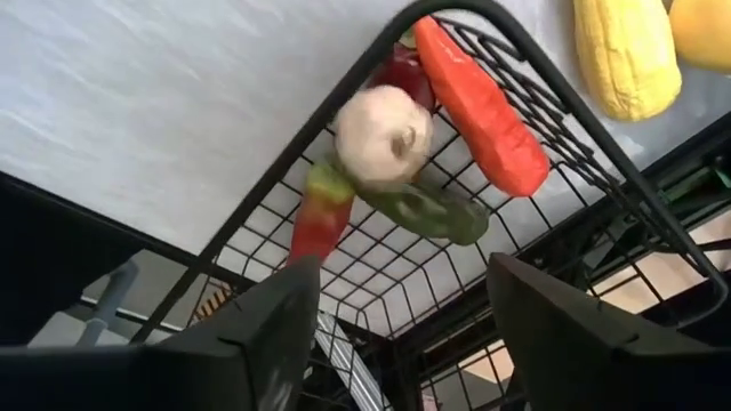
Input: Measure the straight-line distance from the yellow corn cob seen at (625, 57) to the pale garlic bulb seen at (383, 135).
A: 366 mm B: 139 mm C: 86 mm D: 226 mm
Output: B
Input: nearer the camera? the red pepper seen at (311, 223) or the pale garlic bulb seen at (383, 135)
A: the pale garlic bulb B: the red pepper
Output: A
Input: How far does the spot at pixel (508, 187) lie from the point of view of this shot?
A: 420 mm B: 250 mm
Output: B
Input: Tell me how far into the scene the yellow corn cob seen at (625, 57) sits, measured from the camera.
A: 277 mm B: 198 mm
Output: B
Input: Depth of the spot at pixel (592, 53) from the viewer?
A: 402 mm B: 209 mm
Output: B
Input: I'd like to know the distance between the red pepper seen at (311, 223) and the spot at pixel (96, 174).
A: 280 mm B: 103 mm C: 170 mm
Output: C
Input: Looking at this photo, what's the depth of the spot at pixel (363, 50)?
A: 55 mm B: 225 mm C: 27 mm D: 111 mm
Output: B
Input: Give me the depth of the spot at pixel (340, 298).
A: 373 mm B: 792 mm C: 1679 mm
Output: A
